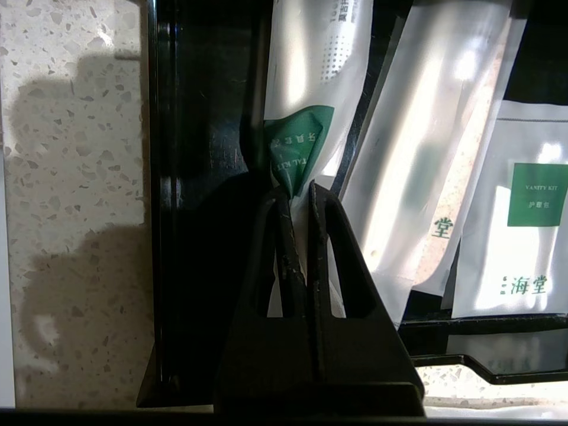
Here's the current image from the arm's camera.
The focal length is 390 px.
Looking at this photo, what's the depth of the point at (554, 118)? 17.3 centimeters.
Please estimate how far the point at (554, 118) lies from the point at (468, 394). 14.2 centimeters.
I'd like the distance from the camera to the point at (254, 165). 15.8 centimeters.
